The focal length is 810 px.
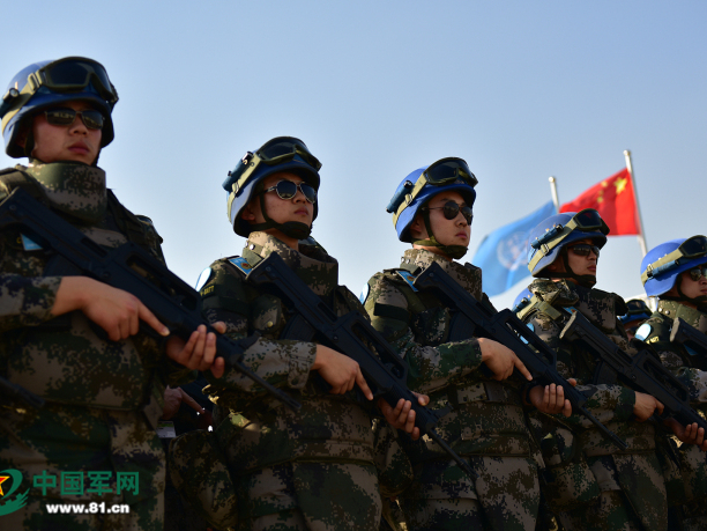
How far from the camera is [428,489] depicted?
5.28 meters

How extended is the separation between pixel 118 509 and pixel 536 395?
3.40 meters

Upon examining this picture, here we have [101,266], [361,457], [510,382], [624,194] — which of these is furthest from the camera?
[624,194]

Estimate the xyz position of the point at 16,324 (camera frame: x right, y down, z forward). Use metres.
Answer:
(-1.44, 0.25, 3.43)

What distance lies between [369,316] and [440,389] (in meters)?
0.71

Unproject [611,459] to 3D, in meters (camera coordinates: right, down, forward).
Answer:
(2.15, 1.62, 6.73)

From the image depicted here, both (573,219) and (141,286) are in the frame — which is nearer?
(141,286)

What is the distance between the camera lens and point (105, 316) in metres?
3.59

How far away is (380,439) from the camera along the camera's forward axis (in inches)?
210

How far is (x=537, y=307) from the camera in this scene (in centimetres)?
713

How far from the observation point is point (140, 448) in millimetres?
3745

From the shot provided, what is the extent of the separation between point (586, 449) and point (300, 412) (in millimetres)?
3232

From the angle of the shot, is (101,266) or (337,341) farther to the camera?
(337,341)

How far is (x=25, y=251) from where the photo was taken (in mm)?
3825

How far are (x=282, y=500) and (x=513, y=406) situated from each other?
83.5 inches

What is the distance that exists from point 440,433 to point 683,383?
3.22m

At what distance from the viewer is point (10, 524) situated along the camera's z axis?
3.33 m

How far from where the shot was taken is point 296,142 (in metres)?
5.30

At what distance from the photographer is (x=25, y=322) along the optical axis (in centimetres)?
343

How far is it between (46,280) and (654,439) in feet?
18.8

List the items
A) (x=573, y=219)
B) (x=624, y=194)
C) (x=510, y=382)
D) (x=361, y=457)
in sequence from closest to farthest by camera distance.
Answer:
(x=361, y=457) → (x=510, y=382) → (x=573, y=219) → (x=624, y=194)

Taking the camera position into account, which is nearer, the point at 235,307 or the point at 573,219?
the point at 235,307

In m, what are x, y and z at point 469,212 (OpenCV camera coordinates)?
(0.90, -0.41, 6.30)
